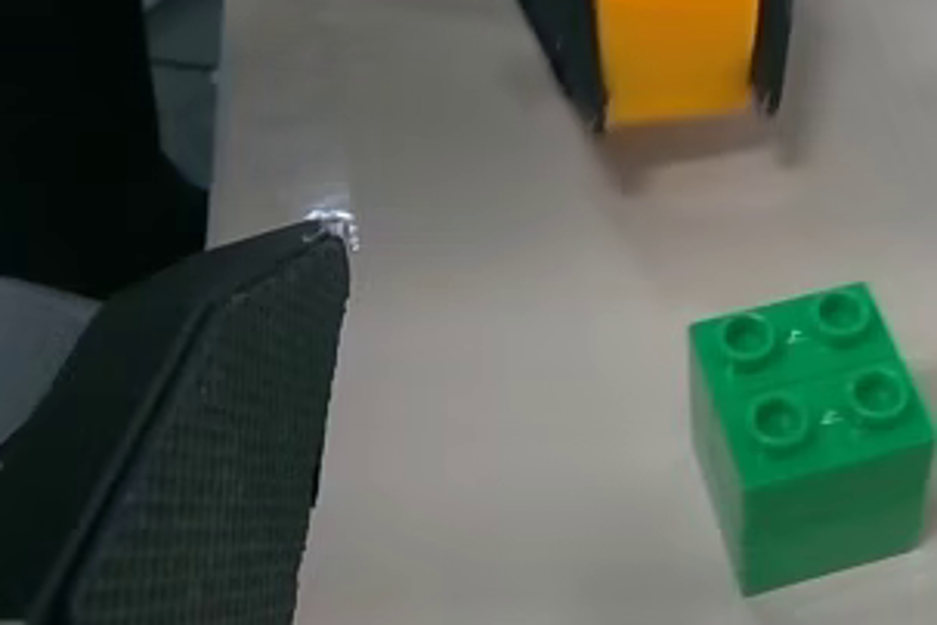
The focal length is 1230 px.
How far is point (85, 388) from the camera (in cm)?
7.0
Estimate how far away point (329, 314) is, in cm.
9.5
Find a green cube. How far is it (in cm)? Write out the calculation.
Pixel: (811, 425)
Edges: (778, 303), (850, 565)
Size in the image = sqrt((850 - 778)^2 + (565 - 303)^2) = 272 px
Real size: about 4.3 cm
Depth = focal length * real size / size in the image = 1230 * 4.3 / 272 = 19.4 cm
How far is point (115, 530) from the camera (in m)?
0.061
